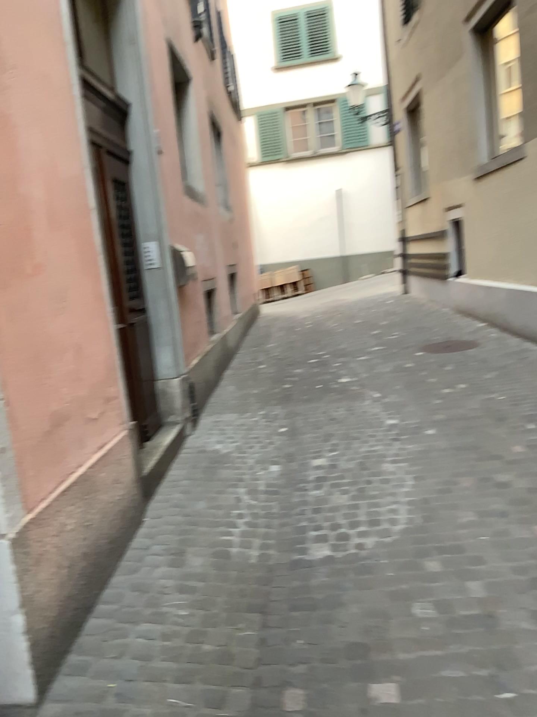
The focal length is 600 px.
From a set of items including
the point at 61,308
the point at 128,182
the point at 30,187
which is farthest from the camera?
the point at 128,182

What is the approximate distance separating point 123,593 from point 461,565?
1.46m

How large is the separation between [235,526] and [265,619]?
0.78 meters

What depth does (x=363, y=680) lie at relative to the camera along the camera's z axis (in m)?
2.04

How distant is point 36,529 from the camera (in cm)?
206

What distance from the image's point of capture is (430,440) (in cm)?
412

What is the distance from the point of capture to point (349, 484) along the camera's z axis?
358 centimetres

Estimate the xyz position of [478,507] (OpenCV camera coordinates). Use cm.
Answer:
(108, 78, 310)

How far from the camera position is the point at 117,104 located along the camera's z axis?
3928 mm

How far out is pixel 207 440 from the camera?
4.48 metres

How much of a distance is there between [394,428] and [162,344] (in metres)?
1.82

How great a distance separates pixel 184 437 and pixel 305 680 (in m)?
2.59

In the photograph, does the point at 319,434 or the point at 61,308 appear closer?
the point at 61,308

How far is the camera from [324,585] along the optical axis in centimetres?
259

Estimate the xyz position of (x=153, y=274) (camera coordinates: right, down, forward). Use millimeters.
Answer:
(-825, -583, 4273)

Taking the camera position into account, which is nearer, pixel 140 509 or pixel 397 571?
pixel 397 571

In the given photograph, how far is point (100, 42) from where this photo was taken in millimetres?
4141

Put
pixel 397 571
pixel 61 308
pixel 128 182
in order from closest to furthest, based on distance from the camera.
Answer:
pixel 61 308 < pixel 397 571 < pixel 128 182

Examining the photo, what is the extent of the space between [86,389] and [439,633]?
1725 mm

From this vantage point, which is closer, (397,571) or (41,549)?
(41,549)

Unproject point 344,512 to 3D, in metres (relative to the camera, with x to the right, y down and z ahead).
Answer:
(0.40, 0.84, 3.23)

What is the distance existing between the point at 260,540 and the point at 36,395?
1396 mm

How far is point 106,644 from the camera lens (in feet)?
7.45
